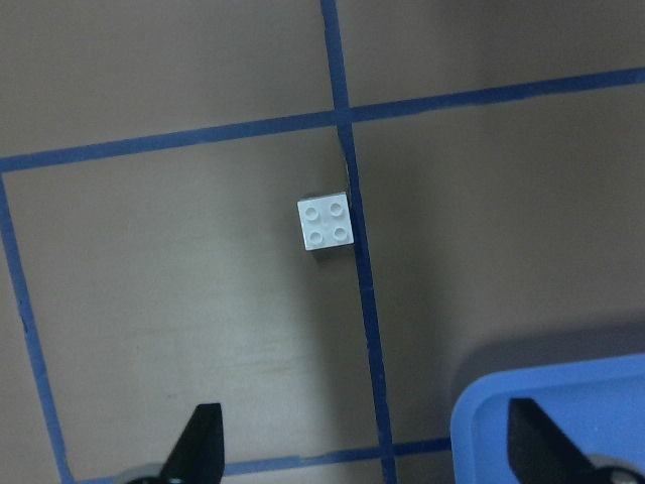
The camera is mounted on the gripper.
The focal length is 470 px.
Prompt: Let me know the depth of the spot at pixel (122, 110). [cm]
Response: 29.8 centimeters

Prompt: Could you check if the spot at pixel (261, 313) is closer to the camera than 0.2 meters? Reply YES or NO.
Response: NO

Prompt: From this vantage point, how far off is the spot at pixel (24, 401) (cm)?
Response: 32.3 centimeters

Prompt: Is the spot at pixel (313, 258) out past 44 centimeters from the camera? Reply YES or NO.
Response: NO

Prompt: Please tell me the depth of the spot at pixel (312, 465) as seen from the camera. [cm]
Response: 32.7 centimeters

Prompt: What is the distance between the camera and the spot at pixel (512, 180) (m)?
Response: 0.298 meters

